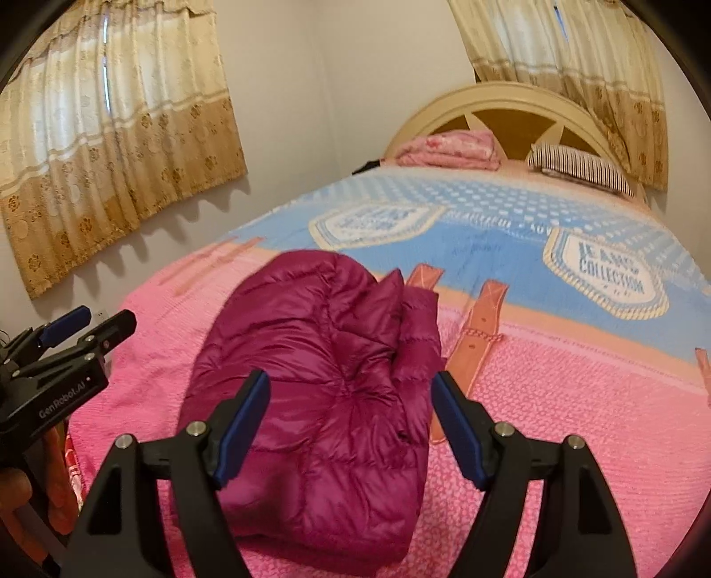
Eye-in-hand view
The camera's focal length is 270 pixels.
The distance between the lens and pixel column 412, row 519 is 11.7 centimeters.
The image puts pixel column 160, row 182 at a depth of 104.8 centimeters.
A string stretched from pixel column 549, row 449 to pixel column 206, row 451 would measure 11.1 centimeters.
Of pixel column 423, row 445 and pixel column 206, row 451, the one with the larger depth is pixel column 423, row 445.
Pixel column 549, row 449 lies at roughly 6.3 centimeters from the camera.
The nearer to the camera, of pixel column 219, row 466 and pixel column 478, row 171, is pixel column 219, row 466.
